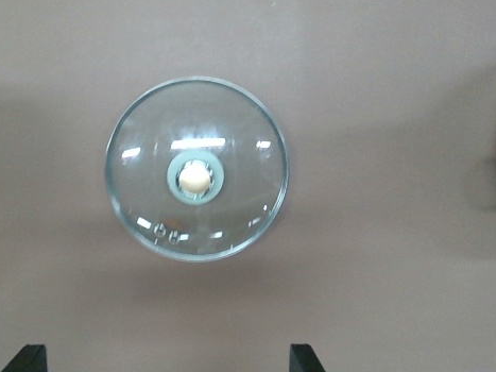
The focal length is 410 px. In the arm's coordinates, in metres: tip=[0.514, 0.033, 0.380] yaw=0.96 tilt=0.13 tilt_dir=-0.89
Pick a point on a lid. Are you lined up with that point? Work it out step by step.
Lid: pixel (198, 166)
Going straight down, the gripper lands at: (196, 191)
Offset right in the picture: about 0.002 m
Offset up in the picture: about 0.030 m
Picture right, in the arm's axes = (cos(yaw), sin(yaw)) = (cos(0.96), sin(0.96)) = (0.574, 0.819)
Picture up, in the arm's axes = (-sin(yaw), cos(yaw)) = (-0.819, 0.574)
Move = offset right * picture right + offset up * picture up = 0.002 * (0.574, 0.819) + 0.030 * (-0.819, 0.574) = (-0.023, 0.019) m
New position = tip + move = (0.514, 0.033) + (-0.023, 0.019) = (0.491, 0.052) m
Length of the move = sqrt((-0.023)^2 + 0.019^2) = 0.030 m
Lined up (within 0.02 m)? 0.030 >= 0.02, so no
